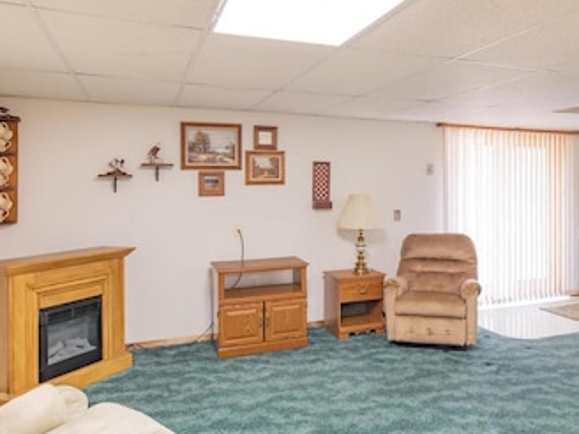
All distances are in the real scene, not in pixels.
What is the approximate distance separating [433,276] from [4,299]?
134 inches

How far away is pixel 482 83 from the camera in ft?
10.4

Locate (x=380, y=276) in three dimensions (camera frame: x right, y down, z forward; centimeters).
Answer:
(94, 59, 493)

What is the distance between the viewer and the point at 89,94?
4178 mm

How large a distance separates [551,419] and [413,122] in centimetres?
339

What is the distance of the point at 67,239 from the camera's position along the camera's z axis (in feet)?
15.2

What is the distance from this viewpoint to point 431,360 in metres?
4.05

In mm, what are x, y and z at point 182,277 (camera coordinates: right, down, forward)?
(-950, 549, 4917)

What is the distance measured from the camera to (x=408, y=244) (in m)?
4.89

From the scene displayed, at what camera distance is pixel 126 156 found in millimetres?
4702

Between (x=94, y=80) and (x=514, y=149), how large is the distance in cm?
471

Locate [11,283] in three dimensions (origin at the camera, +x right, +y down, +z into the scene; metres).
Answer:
(-1.74, 0.40, 3.57)

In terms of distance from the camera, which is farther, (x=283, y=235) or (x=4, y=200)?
(x=283, y=235)

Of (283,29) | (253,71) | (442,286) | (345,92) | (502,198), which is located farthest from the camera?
(502,198)

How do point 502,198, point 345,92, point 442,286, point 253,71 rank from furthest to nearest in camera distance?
point 502,198 → point 442,286 → point 345,92 → point 253,71

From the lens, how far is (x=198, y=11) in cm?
203

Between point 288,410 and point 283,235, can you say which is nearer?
point 288,410

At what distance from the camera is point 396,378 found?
3.73 metres

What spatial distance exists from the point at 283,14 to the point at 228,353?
10.2 feet

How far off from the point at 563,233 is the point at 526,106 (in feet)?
9.06

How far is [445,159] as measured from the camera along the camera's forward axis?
5509 mm

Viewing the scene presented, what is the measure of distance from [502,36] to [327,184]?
125 inches
